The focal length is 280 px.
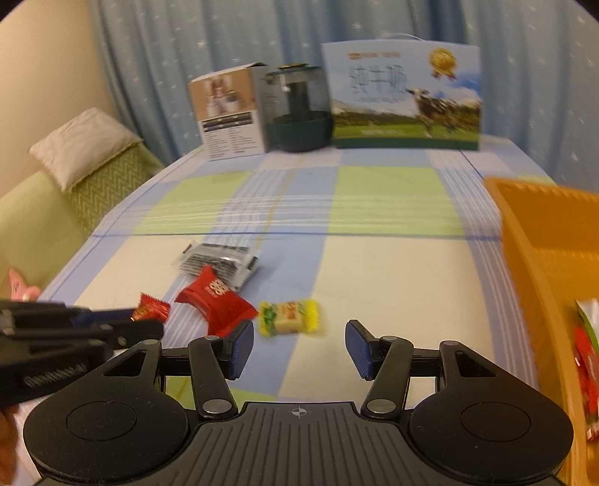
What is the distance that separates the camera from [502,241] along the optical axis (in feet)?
0.703

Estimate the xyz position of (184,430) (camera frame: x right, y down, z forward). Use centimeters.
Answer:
(-2.4, 3.6, 4.7)

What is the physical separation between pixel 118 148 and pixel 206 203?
935 mm

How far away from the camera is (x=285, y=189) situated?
38.1 centimetres

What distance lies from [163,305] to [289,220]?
181mm

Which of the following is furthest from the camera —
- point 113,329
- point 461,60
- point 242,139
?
point 242,139

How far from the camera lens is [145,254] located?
0.321 metres

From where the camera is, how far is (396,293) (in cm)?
21.5

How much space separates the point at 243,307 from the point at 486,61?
2.279 feet

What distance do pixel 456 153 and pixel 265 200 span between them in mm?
343

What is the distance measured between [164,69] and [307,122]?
0.932 metres

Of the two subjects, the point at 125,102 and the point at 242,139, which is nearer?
the point at 242,139

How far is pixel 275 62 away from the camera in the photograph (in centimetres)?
68.4

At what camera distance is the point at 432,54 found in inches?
12.92

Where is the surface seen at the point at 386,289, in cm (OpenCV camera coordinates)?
(7.1, 2.5, 22.1)

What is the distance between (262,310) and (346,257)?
0.094 m

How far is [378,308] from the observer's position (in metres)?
0.208

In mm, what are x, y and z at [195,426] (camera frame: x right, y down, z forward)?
(-23, 37, 51)

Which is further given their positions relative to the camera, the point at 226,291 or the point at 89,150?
the point at 89,150

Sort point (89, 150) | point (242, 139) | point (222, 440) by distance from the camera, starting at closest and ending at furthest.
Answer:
point (222, 440) → point (242, 139) → point (89, 150)

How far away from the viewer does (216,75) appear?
1.408ft

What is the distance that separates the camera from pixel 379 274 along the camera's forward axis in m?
0.234

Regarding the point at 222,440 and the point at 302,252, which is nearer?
the point at 222,440
